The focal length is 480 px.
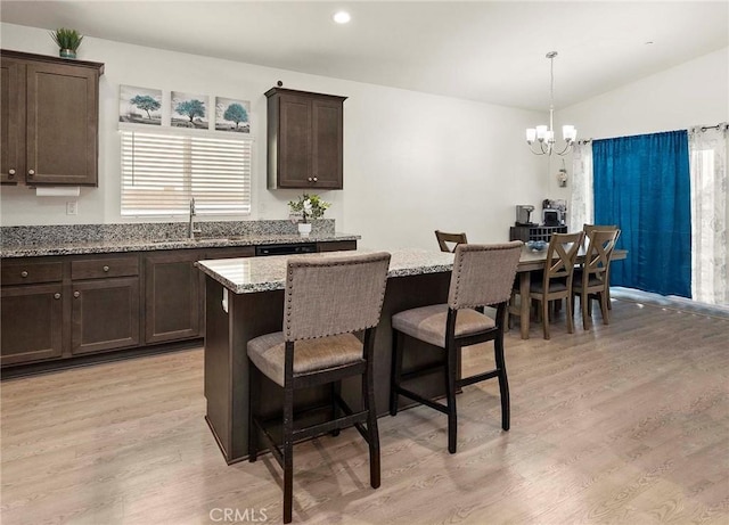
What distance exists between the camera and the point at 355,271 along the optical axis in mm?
1887

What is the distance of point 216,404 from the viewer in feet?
8.21

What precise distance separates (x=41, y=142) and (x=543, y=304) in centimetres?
438

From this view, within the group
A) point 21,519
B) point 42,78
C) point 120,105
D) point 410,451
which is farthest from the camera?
point 120,105

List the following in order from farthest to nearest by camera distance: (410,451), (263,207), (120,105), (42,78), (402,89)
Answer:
(402,89) > (263,207) > (120,105) > (42,78) > (410,451)

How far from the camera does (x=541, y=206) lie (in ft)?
24.3

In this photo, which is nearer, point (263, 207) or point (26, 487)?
point (26, 487)

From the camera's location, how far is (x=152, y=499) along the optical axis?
2.01 m

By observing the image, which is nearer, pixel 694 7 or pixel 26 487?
pixel 26 487

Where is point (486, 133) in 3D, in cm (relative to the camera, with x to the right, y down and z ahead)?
(172, -181, 670)

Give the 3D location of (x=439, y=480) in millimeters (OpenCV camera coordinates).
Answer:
(339, 989, 2166)

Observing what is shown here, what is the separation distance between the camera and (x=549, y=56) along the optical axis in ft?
17.2

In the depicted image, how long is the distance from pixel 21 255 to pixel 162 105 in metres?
1.83

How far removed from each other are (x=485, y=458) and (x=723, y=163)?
5.24 m

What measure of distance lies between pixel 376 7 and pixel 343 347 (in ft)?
10.1

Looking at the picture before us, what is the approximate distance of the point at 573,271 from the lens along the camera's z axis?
484 cm

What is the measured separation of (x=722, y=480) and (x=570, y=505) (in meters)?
0.80

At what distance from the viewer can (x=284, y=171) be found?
4680 millimetres

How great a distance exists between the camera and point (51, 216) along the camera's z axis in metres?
3.91

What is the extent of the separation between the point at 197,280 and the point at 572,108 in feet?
19.8

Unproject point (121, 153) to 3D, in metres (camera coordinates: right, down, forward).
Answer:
(-2.14, -0.96, 4.19)

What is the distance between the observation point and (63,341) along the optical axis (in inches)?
138

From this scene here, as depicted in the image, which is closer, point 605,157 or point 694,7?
point 694,7
